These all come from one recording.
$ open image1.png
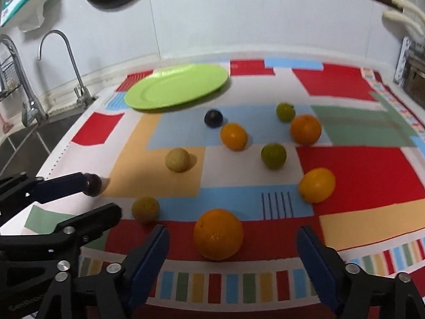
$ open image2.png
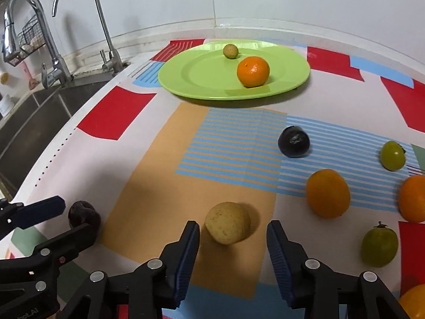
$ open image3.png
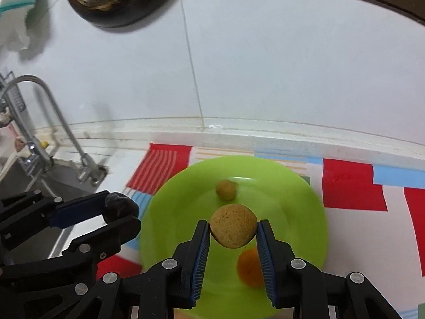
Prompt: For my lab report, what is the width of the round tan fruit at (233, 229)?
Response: 1.0 inches

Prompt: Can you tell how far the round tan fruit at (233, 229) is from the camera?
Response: 4.2 inches

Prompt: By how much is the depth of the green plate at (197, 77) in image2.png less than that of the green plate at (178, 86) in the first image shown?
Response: 5.0 inches

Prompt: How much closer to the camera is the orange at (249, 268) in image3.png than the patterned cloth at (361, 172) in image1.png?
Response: 1.7 inches

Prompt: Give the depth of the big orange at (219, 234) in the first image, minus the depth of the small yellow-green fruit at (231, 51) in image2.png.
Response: -5.8 inches

